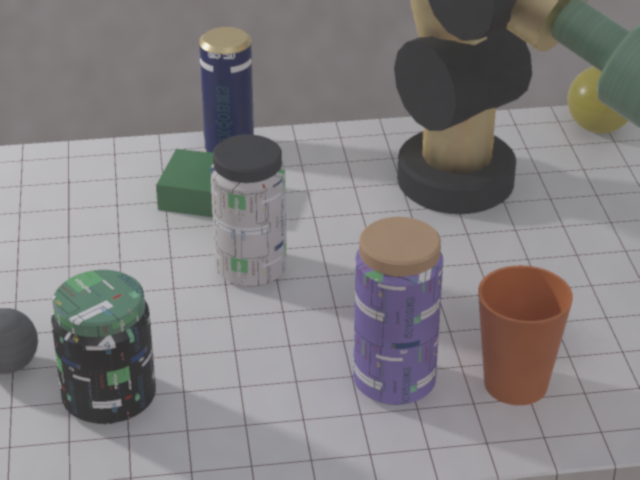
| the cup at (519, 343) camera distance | 1.20 m |
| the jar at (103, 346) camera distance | 1.18 m |
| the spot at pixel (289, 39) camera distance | 1.92 m |
